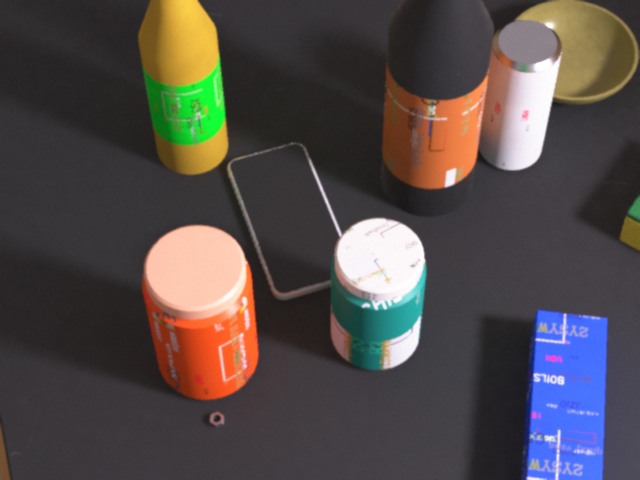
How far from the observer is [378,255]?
38.69 inches

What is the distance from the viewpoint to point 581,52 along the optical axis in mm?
1232

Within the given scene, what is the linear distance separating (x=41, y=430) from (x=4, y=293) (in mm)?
127

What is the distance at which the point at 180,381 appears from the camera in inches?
40.48

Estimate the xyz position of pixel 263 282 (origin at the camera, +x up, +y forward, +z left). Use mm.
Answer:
(-34, 1107, 45)

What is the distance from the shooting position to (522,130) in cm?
111.6

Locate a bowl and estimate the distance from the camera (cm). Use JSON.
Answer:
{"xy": [587, 50], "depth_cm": 123.3}

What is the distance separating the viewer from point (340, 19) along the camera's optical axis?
1.26 m

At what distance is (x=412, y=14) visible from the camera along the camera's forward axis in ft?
3.20

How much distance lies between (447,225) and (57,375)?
0.33 m

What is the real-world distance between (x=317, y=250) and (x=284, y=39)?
0.23 meters

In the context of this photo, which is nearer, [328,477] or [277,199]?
[328,477]

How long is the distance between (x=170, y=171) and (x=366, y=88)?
188mm

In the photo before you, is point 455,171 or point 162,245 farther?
point 455,171

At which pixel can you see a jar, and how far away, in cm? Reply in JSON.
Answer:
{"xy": [201, 311], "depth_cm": 94.3}

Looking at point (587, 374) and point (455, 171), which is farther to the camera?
point (455, 171)

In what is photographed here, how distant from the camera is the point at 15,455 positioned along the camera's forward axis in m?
1.03

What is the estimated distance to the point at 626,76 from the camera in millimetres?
1191

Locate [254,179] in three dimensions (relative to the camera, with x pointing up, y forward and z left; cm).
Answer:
(5.0, 115.3, 5.4)
